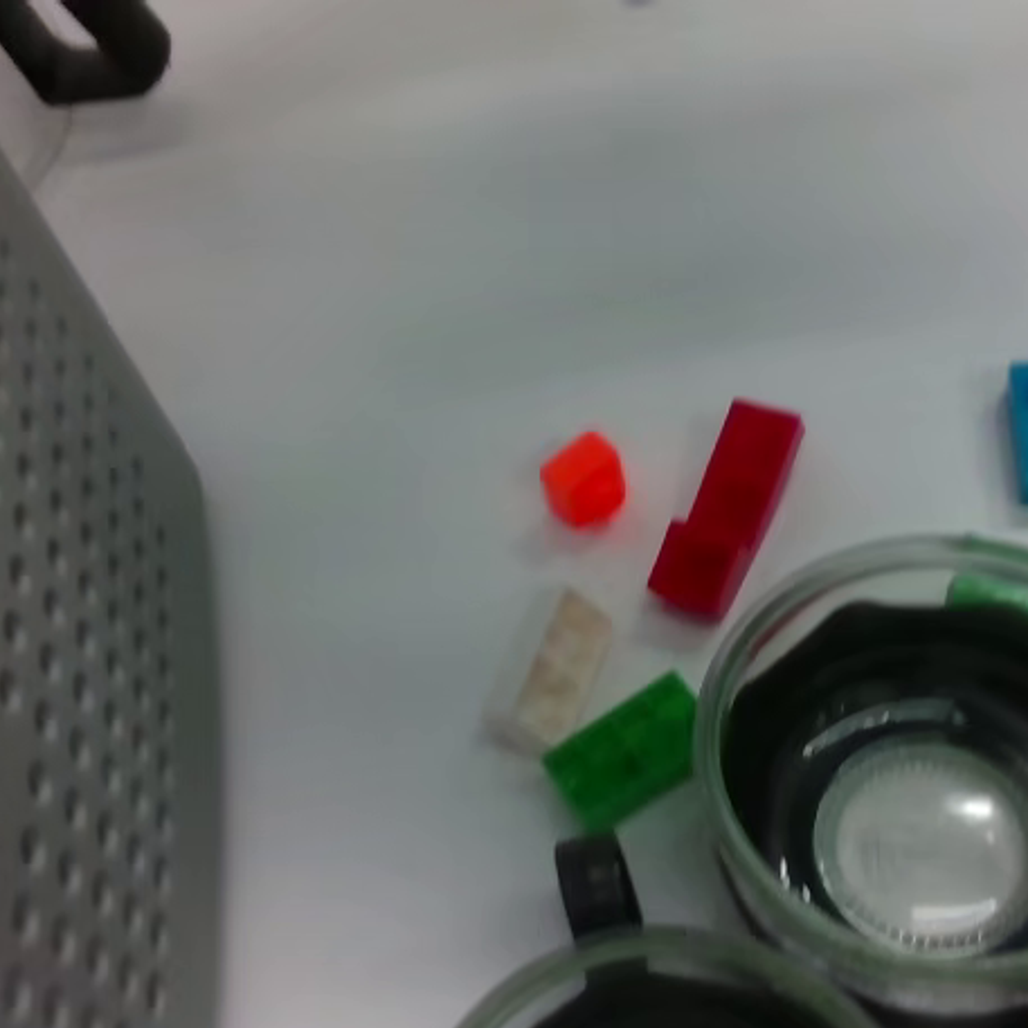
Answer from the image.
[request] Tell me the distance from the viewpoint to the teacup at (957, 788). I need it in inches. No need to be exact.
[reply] ~10 inches.
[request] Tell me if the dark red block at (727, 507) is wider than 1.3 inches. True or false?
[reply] False.
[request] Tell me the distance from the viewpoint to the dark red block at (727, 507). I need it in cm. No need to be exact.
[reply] ~29 centimeters.
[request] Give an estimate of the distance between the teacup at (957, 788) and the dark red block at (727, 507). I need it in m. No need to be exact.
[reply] ~0.07 meters.
